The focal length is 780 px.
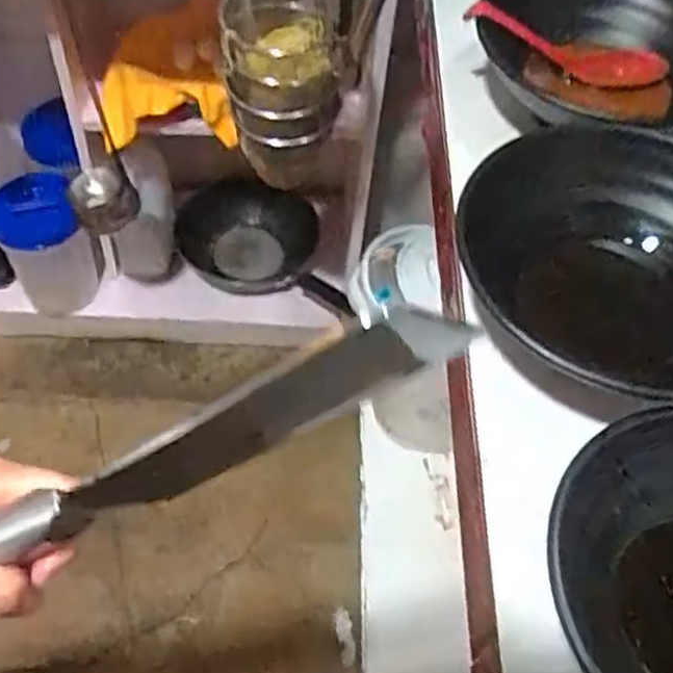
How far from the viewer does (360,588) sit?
4.228 feet

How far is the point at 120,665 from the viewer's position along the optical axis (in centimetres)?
123.8

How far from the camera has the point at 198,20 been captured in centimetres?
120.2

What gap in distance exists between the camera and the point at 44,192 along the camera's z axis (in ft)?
4.43

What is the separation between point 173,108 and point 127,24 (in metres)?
0.23

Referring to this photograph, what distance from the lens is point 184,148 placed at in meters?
1.24

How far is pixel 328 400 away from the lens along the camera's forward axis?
139.1 centimetres

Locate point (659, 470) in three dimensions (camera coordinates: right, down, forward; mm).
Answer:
(159, 66, 400)

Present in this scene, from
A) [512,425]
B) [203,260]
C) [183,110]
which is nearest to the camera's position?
[512,425]

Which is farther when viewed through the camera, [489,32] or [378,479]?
[378,479]

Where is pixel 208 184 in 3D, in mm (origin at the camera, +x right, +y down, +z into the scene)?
(-227, -269, 1352)

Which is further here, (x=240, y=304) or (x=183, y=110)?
(x=240, y=304)

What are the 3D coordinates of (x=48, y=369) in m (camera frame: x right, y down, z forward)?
(-0.574, 0.066, 1.512)

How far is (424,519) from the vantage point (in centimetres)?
134.6

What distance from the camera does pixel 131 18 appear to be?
1.23m

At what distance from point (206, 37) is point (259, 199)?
0.30 meters

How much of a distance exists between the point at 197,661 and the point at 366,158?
0.86 meters

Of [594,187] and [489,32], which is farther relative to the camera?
[489,32]

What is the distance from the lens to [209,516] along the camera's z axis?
52.67 inches

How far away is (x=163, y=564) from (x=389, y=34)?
908mm

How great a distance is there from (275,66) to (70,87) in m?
0.49

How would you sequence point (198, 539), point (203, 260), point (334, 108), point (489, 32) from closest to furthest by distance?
point (489, 32) → point (334, 108) → point (198, 539) → point (203, 260)

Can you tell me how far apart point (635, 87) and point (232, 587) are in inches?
39.86
